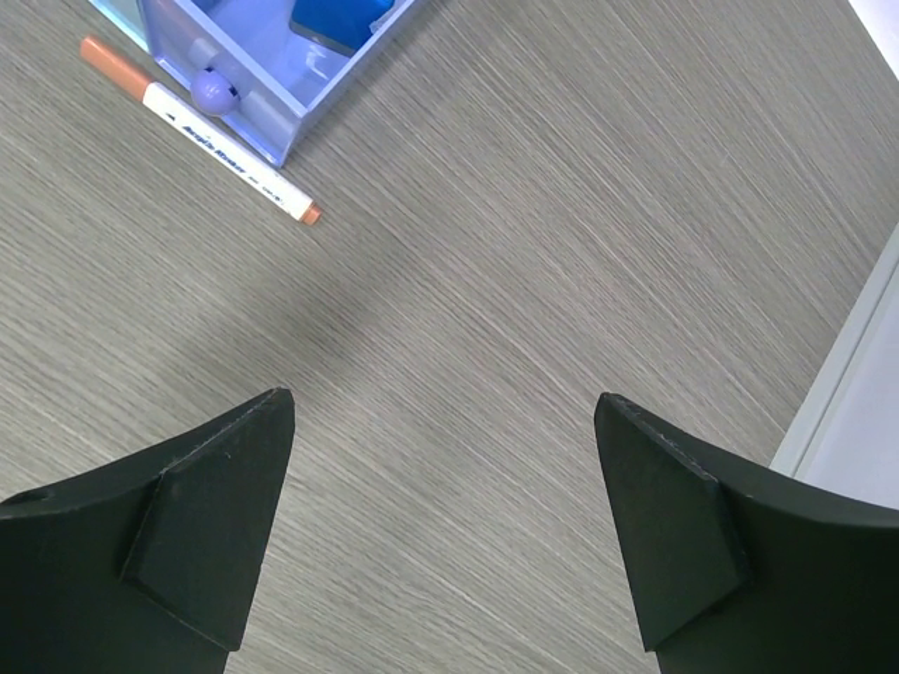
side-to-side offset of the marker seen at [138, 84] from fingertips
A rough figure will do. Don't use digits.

Left by fourteen centimetres

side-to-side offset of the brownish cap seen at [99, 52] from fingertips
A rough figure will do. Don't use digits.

Left by fifteen centimetres

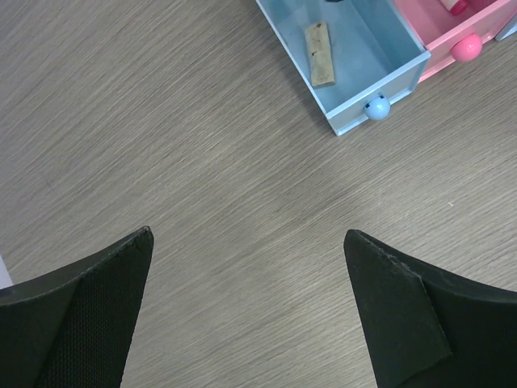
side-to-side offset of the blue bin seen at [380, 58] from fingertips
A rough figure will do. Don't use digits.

Right by eleven centimetres

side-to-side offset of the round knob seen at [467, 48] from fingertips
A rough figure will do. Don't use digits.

Right by fifteen centimetres

